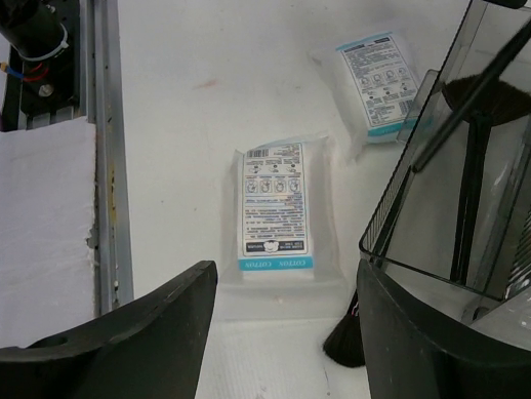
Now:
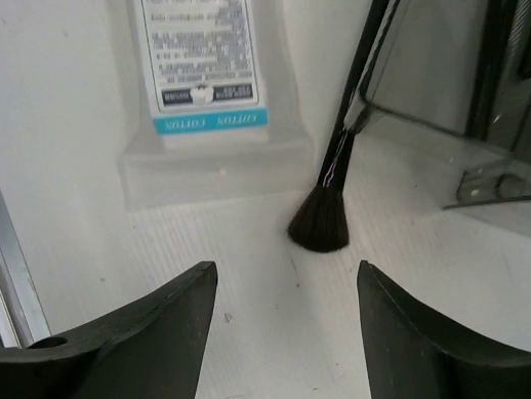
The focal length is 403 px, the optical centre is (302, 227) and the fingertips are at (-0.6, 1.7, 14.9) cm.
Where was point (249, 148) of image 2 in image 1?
[300, 283]
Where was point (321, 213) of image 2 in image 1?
[348, 334]
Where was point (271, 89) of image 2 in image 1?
[316, 245]
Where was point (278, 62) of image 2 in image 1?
[323, 228]
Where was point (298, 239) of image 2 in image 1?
[330, 353]
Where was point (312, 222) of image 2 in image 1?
[340, 339]
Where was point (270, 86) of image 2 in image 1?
[316, 243]
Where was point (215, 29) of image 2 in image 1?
[284, 207]
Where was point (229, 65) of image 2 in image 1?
[290, 228]
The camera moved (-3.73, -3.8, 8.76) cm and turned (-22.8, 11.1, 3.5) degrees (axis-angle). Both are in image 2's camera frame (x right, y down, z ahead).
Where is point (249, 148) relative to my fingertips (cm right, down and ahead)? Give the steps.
Same point in image 1: (300, 283)
Lens distortion: small
Without the rotation = (300, 283) rotated by (22.8, -11.1, -3.5) degrees = (217, 121)
Disparity in x = 217 - 249 = -32 px
Pixels from centre = 217 - 302 = -85 px
Depth = (focal length * move right - pixels from centre * move ahead) / disparity = (403 * (-3.73) - (-85) * 8.76) / (-32) = (-1503.19 - (-744.6)) / (-32) = -758.59 / (-32) = 23.7 cm
Right of the camera = (x - centre x) * depth / focal length = (249 - 302) * 23.7 / 403 = -3.1 cm
Down from the camera = (y - centre y) * depth / focal length = (148 - 227) * 23.7 / 403 = -4.6 cm
From the fingertips = (right, down, depth) - fingertips = (-3.1, -4.6, 23.7) - (-0.6, 1.7, 14.9) = (-2.5, -6.3, 8.8) cm
Between the fingers? no
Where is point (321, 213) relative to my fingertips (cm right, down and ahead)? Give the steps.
Same point in image 1: (348, 334)
Lens distortion: small
Without the rotation = (348, 334) rotated by (22.8, -11.1, -3.5) degrees = (270, 170)
Disparity in x = 270 - 321 = -51 px
Pixels from centre = 270 - 302 = -32 px
Depth = (focal length * move right - pixels from centre * move ahead) / disparity = (403 * (-3.73) - (-32) * 8.76) / (-51) = (-1503.19 - (-280.32)) / (-51) = -1222.87 / (-51) = 24.0 cm
Right of the camera = (x - centre x) * depth / focal length = (321 - 302) * 24.0 / 403 = 1.1 cm
Down from the camera = (y - centre y) * depth / focal length = (213 - 227) * 24.0 / 403 = -0.8 cm
From the fingertips = (right, down, depth) - fingertips = (1.1, -0.8, 24.0) - (-0.6, 1.7, 14.9) = (1.7, -2.5, 9.1) cm
Between the fingers? no
